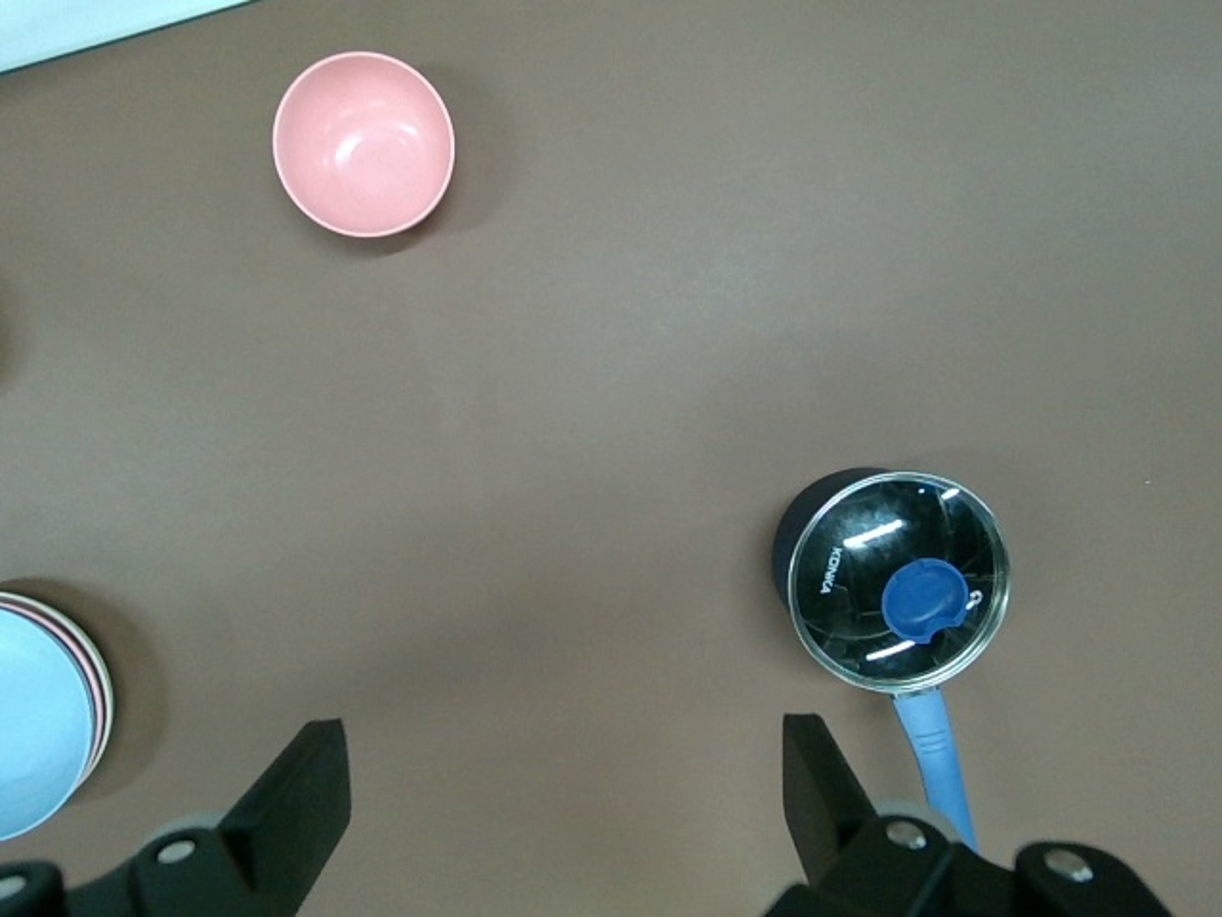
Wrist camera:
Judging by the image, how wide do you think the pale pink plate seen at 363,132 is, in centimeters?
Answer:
I'd estimate 13.8 centimeters.
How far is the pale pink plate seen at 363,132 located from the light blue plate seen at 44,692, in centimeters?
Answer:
They're about 53.8 centimeters apart.
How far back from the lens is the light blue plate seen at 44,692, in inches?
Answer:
Roughly 24.2 inches.
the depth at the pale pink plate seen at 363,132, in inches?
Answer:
Looks like 23.5 inches.
